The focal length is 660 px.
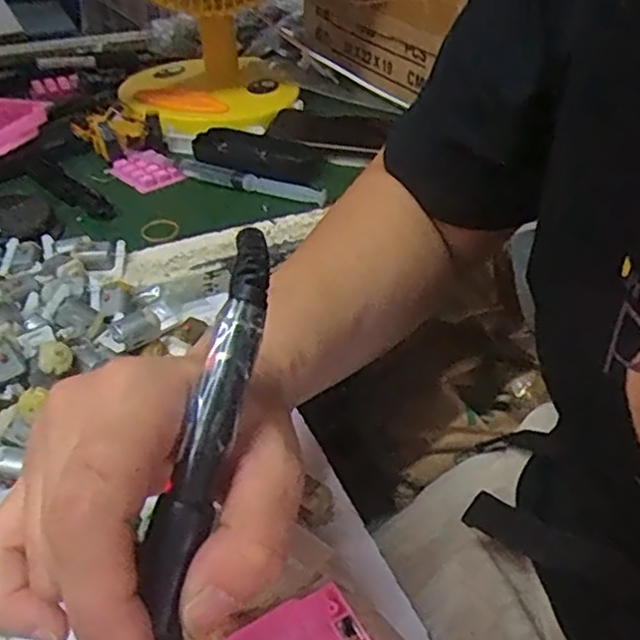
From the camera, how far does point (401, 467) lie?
95.8 cm

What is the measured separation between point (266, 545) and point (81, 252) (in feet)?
1.080

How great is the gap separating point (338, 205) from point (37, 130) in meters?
0.440

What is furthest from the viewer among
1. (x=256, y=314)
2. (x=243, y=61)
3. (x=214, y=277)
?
(x=243, y=61)

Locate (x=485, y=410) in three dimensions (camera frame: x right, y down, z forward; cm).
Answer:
(24.3, 13.2, 96.5)

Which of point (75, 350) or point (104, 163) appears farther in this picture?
point (104, 163)

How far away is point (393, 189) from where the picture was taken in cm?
38.3

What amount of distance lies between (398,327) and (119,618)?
0.770 feet

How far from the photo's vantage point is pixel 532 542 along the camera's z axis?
0.343 meters

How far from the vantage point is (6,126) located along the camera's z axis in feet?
1.936

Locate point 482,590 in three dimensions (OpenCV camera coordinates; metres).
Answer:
(0.092, 0.153, 0.372)

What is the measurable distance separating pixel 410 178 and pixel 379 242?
0.052 metres

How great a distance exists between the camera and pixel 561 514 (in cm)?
34.3

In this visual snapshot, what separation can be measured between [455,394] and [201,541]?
0.795m

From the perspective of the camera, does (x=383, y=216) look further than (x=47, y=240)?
No

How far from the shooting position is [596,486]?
1.100 feet

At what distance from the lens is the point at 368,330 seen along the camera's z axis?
0.330 meters

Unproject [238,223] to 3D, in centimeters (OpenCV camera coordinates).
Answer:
(-6.5, -7.7, 52.6)

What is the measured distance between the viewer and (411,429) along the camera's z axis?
93.5 cm

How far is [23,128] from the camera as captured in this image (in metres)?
0.637

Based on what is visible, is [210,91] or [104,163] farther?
[210,91]

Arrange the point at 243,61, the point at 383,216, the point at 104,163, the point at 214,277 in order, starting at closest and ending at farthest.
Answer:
the point at 383,216
the point at 214,277
the point at 104,163
the point at 243,61
